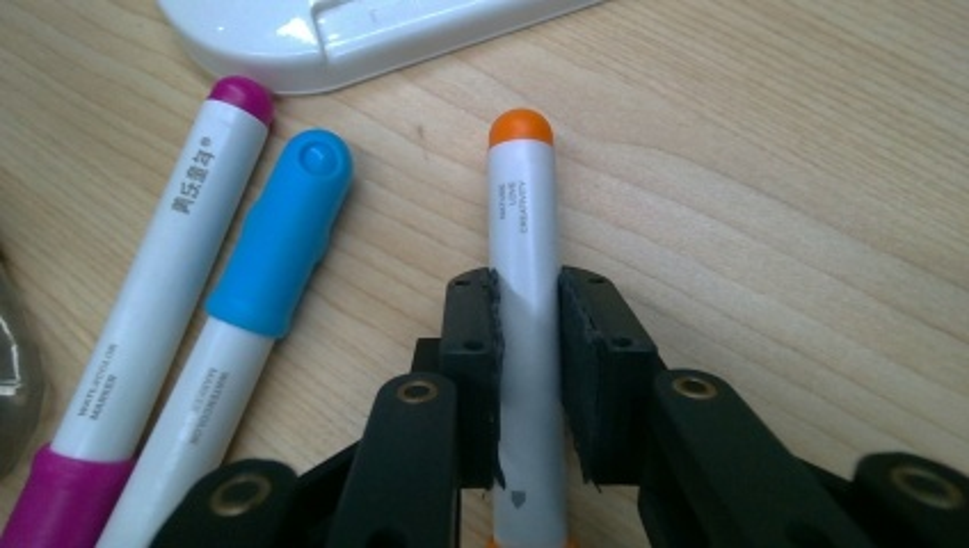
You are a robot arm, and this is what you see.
> Does the blue cap at column 284, row 240 lie within pixel columns 0 to width / 2? Return JSON.
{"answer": "yes"}
> Would a line sliding down from the top of the photo reach the blue cap at column 284, row 240 before the orange cap at column 519, row 124? Return JSON.
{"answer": "no"}
> If this photo were rotated 90 degrees counterclockwise, would the blue cap at column 284, row 240 end up below or above the orange cap at column 519, row 124? Return JSON.
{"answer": "below"}
